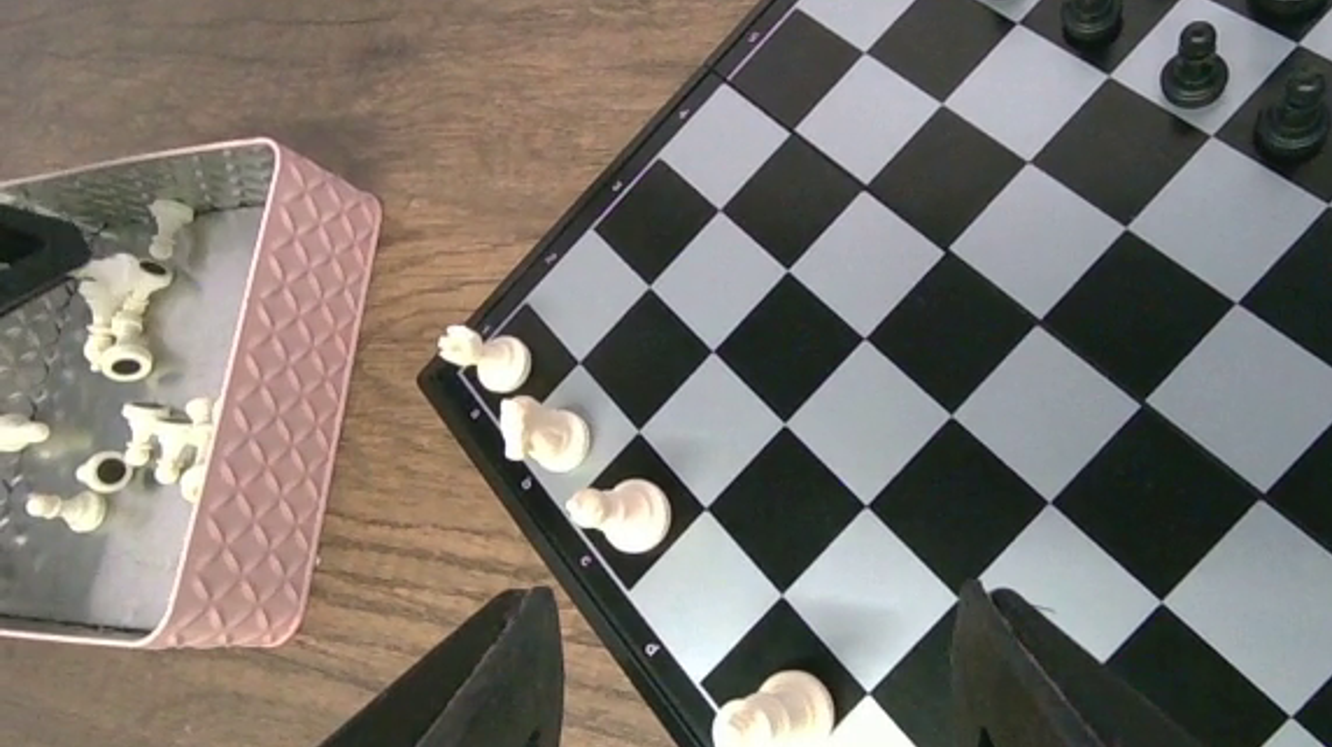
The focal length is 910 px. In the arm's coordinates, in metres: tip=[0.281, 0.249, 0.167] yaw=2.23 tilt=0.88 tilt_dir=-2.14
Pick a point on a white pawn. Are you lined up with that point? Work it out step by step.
White pawn: at (634, 515)
Where the gripper would land if lowered straight down: (972, 661)
Offset right in the image ≈ -0.083 m
Offset up in the image ≈ 0.037 m
Image right, in the arm's axes = (cos(yaw), sin(yaw)) = (cos(2.23), sin(2.23)) = (-0.612, 0.790)
Image up, in the arm's axes = (-sin(yaw), cos(yaw)) = (-0.790, -0.612)
Move = offset right · image right + offset up · image up = -0.083 · (-0.612, 0.790) + 0.037 · (-0.790, -0.612) = (0.022, -0.088) m
Goal = tip + move = (0.281, 0.249) + (0.022, -0.088) = (0.303, 0.161) m
Distance to move = √(0.022² + (-0.088)²) = 0.091 m
Lined up (within 0.02 m)? 0.091 ≥ 0.02, so no
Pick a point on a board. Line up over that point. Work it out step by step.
Board: at (934, 308)
Where the gripper would land if lowered straight down: (972, 661)
Offset right in the image ≈ -0.003 m
Offset up in the image ≈ 0.088 m
Image right, in the arm's axes = (cos(yaw), sin(yaw)) = (cos(2.23), sin(2.23)) = (-0.612, 0.790)
Image up, in the arm's axes = (-sin(yaw), cos(yaw)) = (-0.790, -0.612)
Move = offset right · image right + offset up · image up = -0.003 · (-0.612, 0.790) + 0.088 · (-0.790, -0.612) = (-0.068, -0.056) m
Goal = tip + move = (0.281, 0.249) + (-0.068, -0.056) = (0.213, 0.193) m
Distance to move = √((-0.068)² + (-0.056)²) = 0.088 m
Lined up to begin with (within 0.02 m)? 0.088 ≥ 0.02, so no
